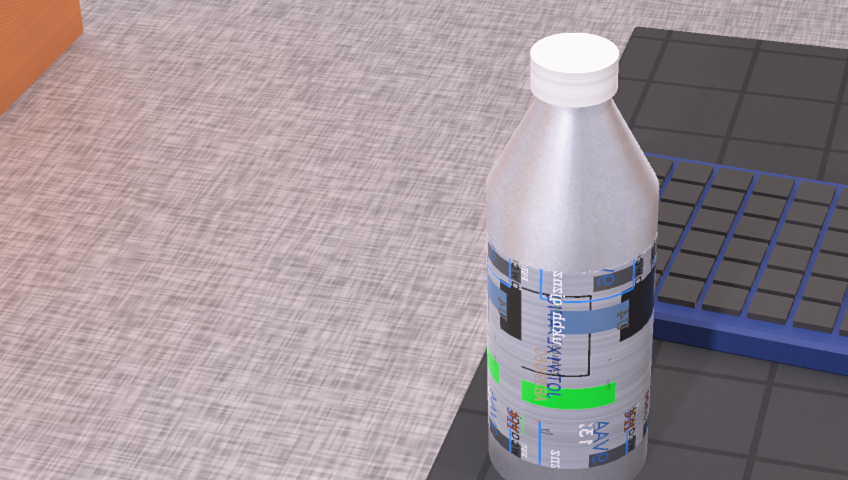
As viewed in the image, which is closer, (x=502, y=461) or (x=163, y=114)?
(x=502, y=461)

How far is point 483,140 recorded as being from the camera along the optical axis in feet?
8.361

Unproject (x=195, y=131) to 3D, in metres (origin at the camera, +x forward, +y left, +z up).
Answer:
(2.590, 0.312, 0.148)

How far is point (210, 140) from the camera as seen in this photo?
2.568m

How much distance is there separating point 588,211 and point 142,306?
164.1 centimetres

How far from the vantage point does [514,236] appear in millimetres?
659

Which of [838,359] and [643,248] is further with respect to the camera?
[838,359]

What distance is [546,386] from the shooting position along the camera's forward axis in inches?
26.98

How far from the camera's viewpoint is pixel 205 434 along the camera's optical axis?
2032 mm

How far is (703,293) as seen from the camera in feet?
2.624

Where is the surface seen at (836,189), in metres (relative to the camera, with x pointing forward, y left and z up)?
(0.867, -0.189, 0.023)

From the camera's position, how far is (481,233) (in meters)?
2.354

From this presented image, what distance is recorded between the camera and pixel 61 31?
2.777 meters

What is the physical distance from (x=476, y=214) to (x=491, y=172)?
1718 millimetres

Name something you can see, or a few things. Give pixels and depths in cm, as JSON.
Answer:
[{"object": "bottle", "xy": [570, 276], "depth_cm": 65.7}]

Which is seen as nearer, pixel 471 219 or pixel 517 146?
pixel 517 146

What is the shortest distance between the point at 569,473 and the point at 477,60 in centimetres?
206.8

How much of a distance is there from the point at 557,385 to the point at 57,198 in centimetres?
184.6
